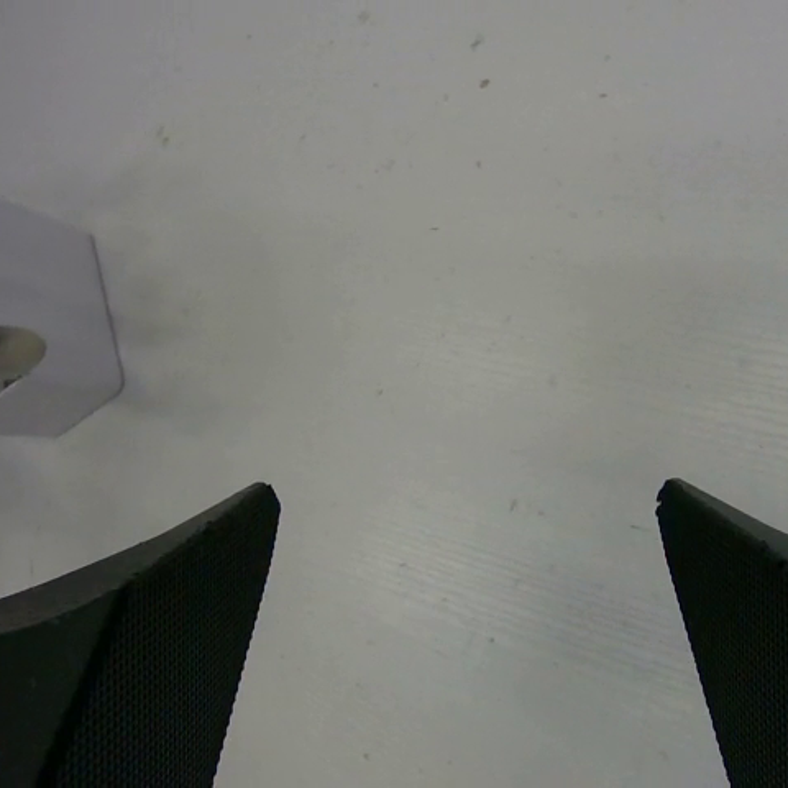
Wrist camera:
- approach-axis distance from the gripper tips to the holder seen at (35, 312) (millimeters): 233
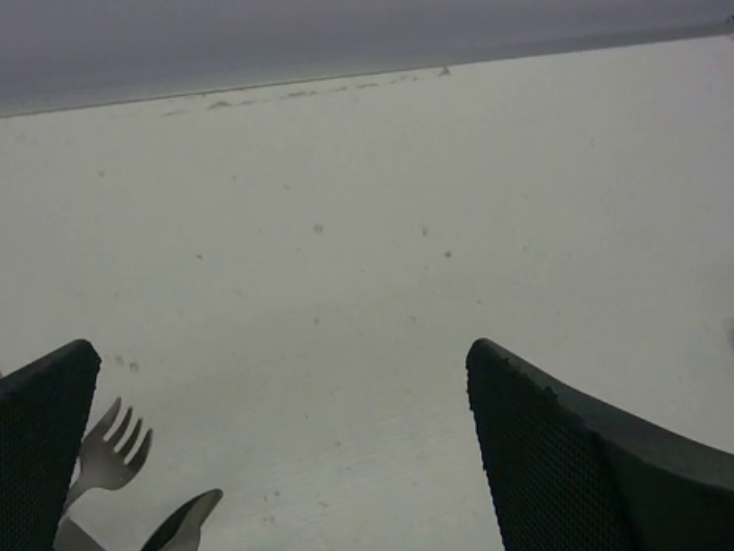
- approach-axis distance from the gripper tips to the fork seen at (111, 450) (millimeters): 37
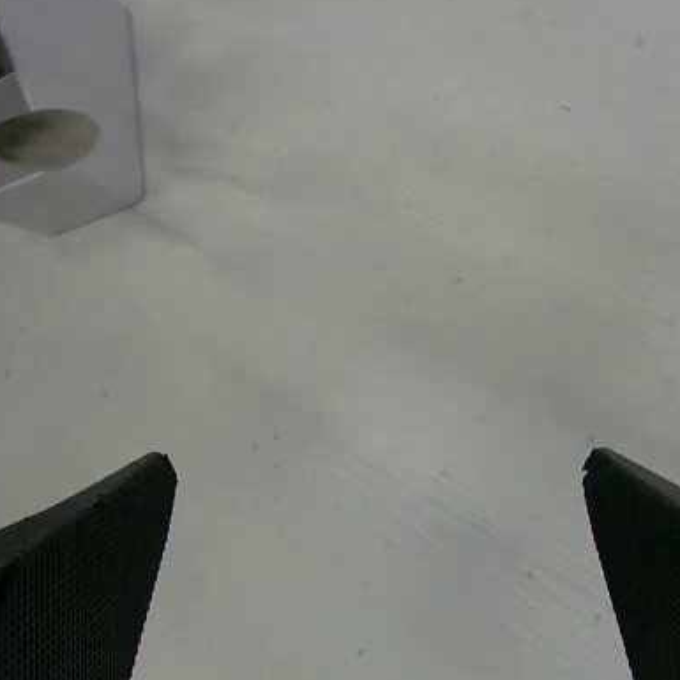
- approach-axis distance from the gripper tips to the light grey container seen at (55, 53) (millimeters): 302
